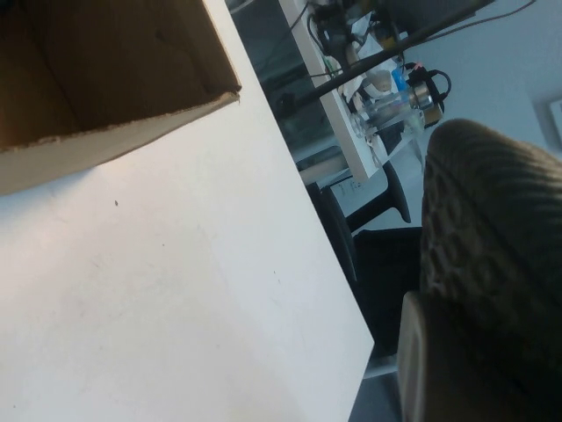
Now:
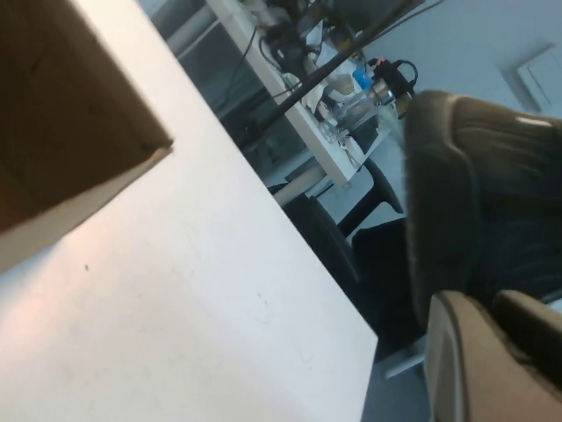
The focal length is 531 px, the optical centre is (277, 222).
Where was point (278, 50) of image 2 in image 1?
[325, 31]
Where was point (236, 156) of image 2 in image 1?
[272, 126]
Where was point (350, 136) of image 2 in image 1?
[378, 135]
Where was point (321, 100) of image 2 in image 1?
[358, 92]
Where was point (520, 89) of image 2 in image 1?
[548, 124]
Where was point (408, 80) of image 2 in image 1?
[440, 92]
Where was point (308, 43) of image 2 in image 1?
[353, 32]
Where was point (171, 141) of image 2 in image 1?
[240, 87]
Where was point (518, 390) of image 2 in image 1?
on the gripper
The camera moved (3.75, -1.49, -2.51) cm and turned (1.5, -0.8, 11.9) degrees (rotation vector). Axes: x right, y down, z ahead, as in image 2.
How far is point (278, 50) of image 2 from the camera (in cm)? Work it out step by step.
In image 1: (325, 31)
Lens distortion: small
Corrected for the turn = (325, 31) rotated by (-1.5, 0.8, -11.9) degrees = (293, 40)
Shift in x = 293 - 278 = 15 px
Pixels from centre = 293 - 277 = 16 px
Depth = (focal length * move right - pixels from centre * move ahead) / shift = (531 * 3.75 - 16 * (-2.51)) / 15 = (1991.25 - (-40.16)) / 15 = 2031.41 / 15 = 135.4 cm
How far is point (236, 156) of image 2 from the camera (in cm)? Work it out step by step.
In image 1: (272, 126)
Lens distortion: small
Corrected for the turn = (272, 126) rotated by (-1.5, 0.8, -11.9) degrees = (261, 143)
Shift in x = 261 - 236 = 25 px
Pixels from centre = 261 - 277 = -16 px
Depth = (focal length * move right - pixels from centre * move ahead) / shift = (531 * 3.75 - (-16) * (-2.51)) / 25 = (1991.25 - 40.16) / 25 = 1951.09 / 25 = 78.0 cm
